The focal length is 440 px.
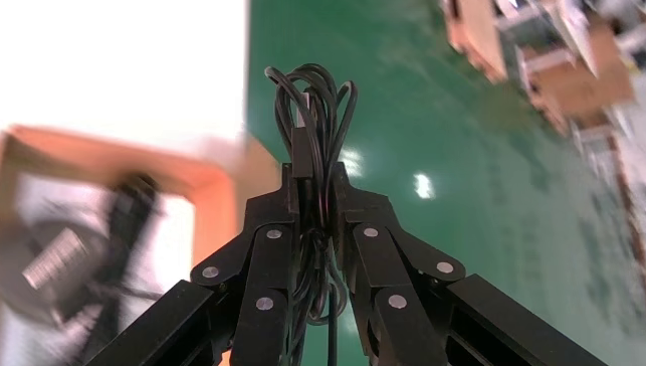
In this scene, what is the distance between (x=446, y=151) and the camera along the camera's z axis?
2822 mm

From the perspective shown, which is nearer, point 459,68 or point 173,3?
point 173,3

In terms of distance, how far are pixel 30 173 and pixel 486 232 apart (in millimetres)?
3004

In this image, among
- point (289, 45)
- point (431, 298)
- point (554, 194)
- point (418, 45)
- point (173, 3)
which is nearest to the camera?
point (431, 298)

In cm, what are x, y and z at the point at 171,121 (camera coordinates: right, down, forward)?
(-15.3, -6.2, 42.9)

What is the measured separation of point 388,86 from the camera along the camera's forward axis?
2442 mm

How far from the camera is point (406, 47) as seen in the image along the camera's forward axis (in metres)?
2.74

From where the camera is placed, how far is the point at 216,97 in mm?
483

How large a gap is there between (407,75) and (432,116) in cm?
31.2

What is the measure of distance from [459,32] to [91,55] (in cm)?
322.8

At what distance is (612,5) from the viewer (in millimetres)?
3948

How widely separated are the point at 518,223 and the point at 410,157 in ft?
4.60

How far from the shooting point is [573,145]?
4.55 metres

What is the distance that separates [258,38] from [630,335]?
4246mm

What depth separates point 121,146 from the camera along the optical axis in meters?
0.33

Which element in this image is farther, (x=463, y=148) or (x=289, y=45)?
(x=463, y=148)

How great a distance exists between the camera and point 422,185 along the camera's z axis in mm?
2458

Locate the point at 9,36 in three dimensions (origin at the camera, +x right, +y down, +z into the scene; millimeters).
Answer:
(-247, -115, 320)

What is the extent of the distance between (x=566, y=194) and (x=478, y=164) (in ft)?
4.26

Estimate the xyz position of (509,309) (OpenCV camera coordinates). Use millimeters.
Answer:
(37, 25, 91)

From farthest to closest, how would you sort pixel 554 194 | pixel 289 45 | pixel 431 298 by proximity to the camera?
pixel 554 194
pixel 289 45
pixel 431 298

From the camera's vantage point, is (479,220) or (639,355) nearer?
(479,220)

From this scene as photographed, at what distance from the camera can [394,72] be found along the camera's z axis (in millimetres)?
2539
